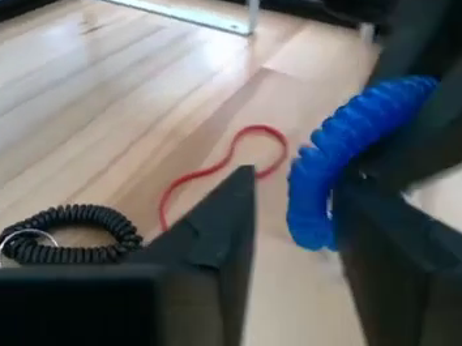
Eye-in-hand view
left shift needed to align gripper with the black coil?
Yep.
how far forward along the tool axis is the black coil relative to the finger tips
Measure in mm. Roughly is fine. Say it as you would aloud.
Forty-eight millimetres.
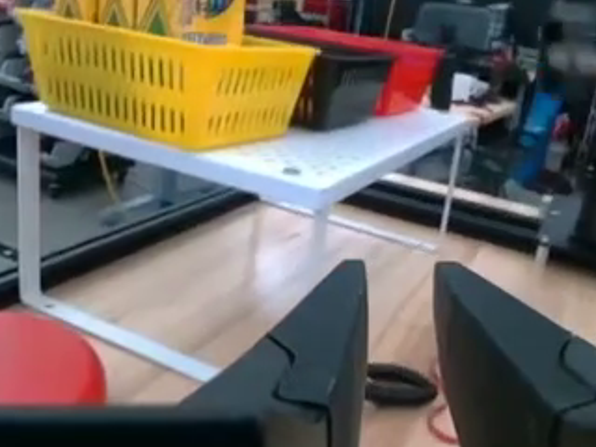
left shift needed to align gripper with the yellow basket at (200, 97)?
Yep.
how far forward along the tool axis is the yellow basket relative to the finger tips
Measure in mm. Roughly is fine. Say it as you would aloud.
Two hundred fifteen millimetres.
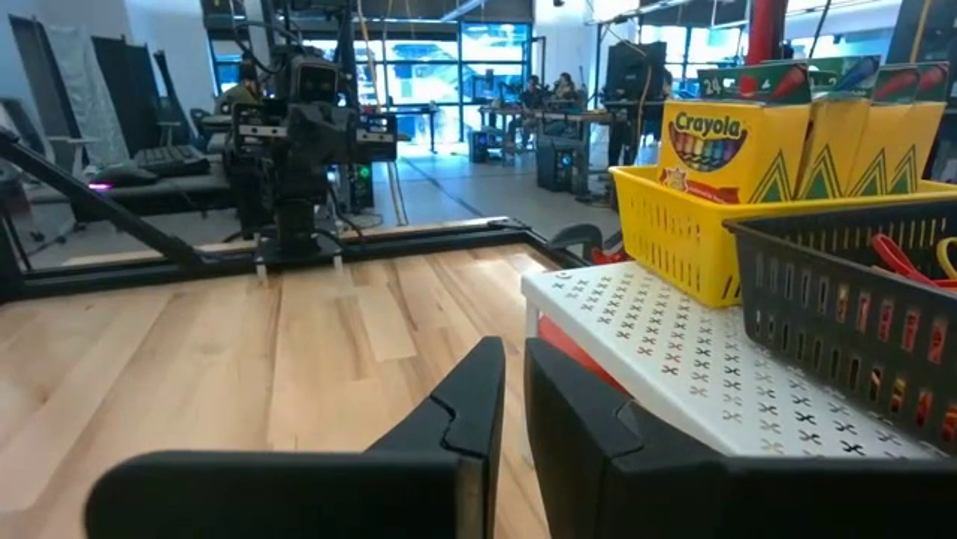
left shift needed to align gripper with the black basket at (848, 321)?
Nope.
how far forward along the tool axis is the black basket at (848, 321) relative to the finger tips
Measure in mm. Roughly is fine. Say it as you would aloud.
Forty-nine millimetres.
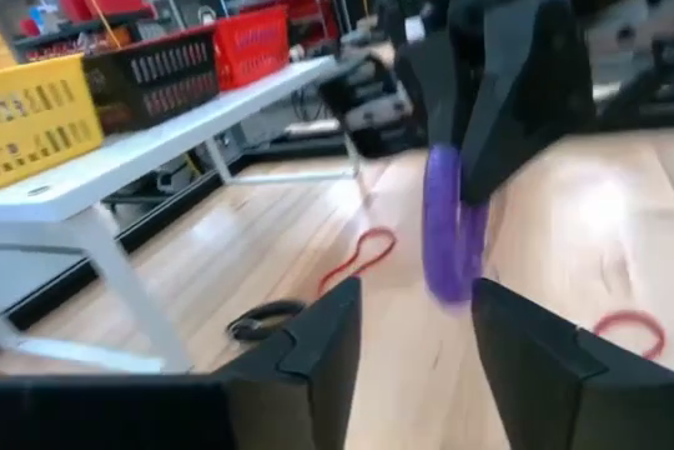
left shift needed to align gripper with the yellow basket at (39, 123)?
Yep.
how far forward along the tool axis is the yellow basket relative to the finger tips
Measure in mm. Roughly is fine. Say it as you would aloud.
One hundred fifty-four millimetres.
